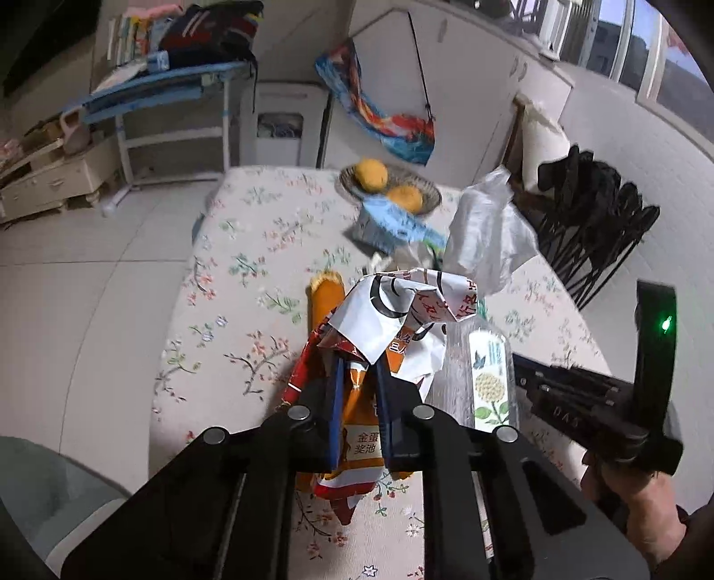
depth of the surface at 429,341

13.9 centimetres

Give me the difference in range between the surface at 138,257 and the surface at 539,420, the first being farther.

55.1 centimetres

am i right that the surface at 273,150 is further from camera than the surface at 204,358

Yes

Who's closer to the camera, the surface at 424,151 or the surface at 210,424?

The surface at 210,424

